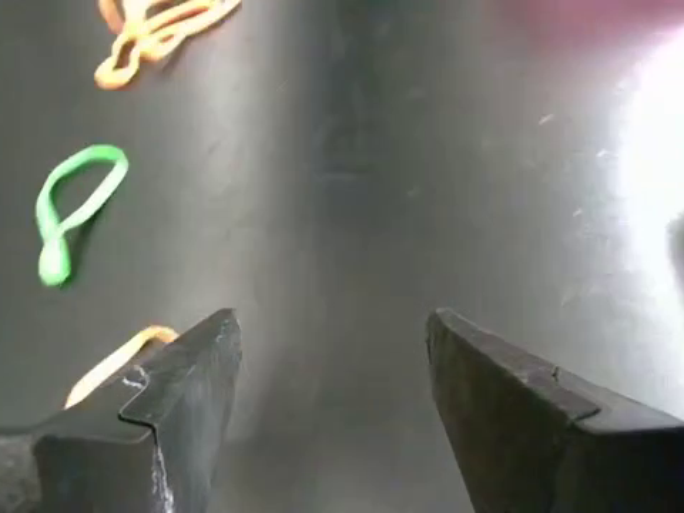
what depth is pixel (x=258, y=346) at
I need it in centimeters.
20.8 centimeters.
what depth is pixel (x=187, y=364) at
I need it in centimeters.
7.3 centimeters.
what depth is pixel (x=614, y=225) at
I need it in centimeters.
25.9 centimeters.
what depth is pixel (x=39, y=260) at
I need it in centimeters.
20.4 centimeters.
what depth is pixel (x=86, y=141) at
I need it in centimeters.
22.8 centimeters.
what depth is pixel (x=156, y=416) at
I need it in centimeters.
5.8 centimeters.
